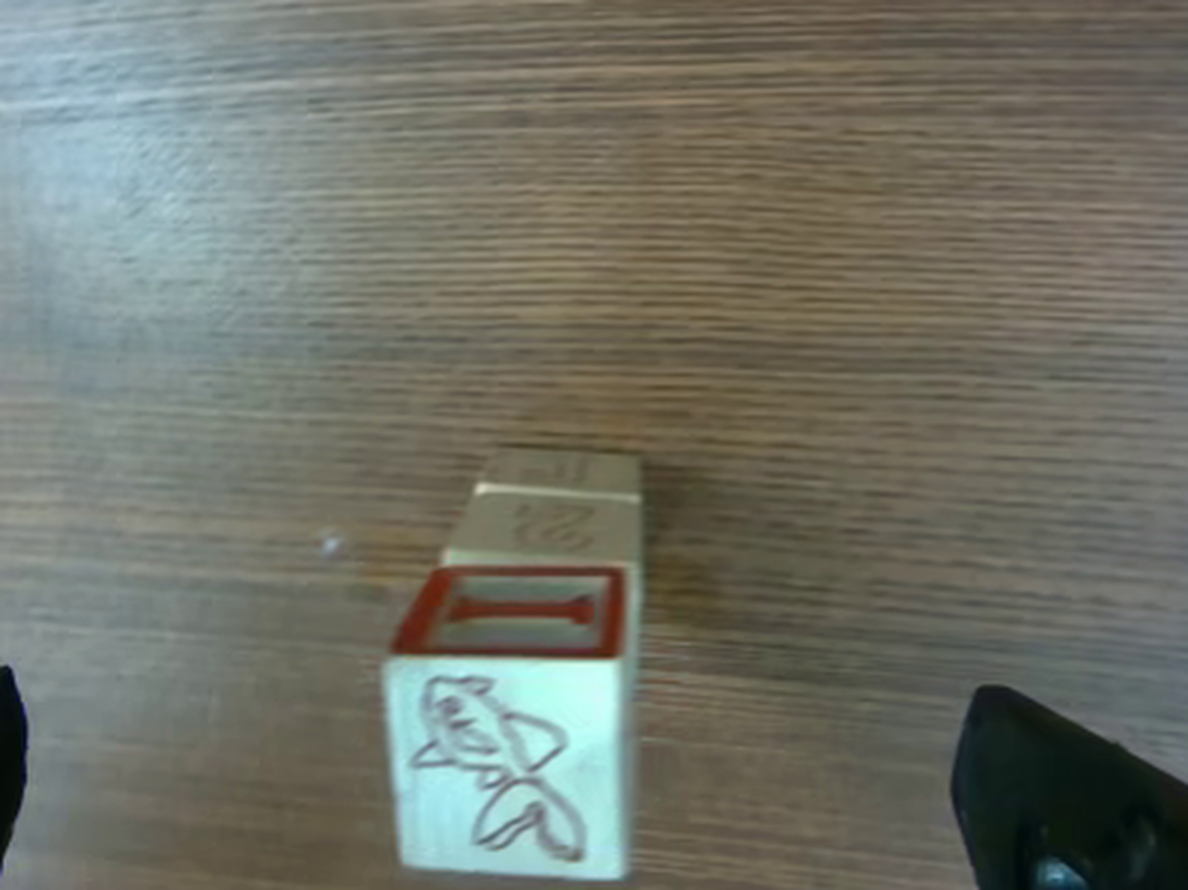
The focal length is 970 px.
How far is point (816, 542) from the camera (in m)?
0.201
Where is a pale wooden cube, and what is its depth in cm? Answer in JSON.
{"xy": [508, 667], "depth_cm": 11.8}
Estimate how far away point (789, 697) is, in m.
0.208
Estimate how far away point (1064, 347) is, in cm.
18.8
